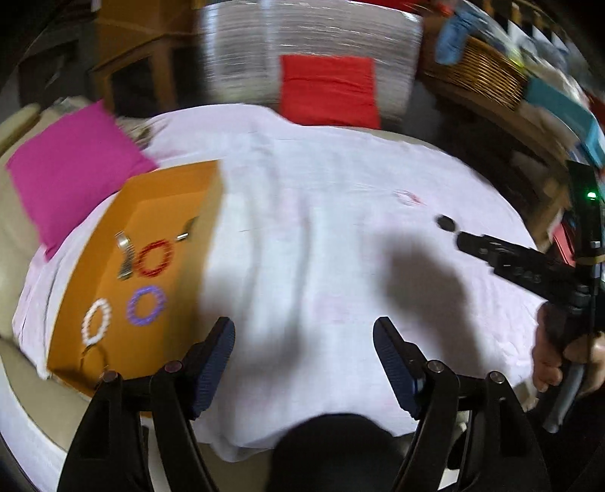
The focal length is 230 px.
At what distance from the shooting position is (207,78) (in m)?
0.784

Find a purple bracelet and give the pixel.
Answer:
(146, 305)

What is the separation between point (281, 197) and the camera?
373 mm

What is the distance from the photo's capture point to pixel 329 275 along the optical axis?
0.279 metres

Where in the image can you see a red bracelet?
(154, 258)

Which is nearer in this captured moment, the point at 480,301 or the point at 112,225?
the point at 480,301

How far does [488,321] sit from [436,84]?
37.83 inches

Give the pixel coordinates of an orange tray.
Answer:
(95, 341)

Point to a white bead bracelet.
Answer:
[96,320]

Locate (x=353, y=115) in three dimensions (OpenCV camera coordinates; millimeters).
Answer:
(198, -552, 754)

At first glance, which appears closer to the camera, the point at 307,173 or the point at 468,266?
the point at 468,266

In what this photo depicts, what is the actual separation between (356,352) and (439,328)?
0.366ft

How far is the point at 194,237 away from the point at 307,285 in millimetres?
143

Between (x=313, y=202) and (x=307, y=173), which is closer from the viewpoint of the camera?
(x=313, y=202)

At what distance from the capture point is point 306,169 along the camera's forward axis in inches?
17.17

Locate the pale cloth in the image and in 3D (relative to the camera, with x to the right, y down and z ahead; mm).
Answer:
[321,227], at (28, -46, 328)

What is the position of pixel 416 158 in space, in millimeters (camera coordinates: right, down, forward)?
(304, -270, 521)

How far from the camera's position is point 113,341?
208mm

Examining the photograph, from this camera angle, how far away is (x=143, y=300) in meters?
0.244

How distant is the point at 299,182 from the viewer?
404mm

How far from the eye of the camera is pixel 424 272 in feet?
0.928

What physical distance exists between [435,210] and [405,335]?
26.4 centimetres
